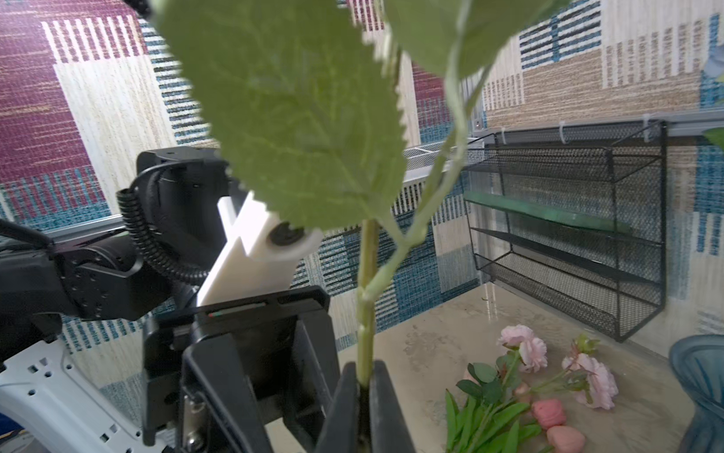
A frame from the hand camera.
Input: Which one's nearer, the surface at (x=161, y=318) or the surface at (x=714, y=321)?
Output: the surface at (x=161, y=318)
Input: which is nearer, the surface at (x=688, y=84) or the surface at (x=418, y=364)
Output: the surface at (x=688, y=84)
Input: Check whether the distance from the camera to the surface at (x=610, y=51) is below 30cm. (yes/no)
Output: no
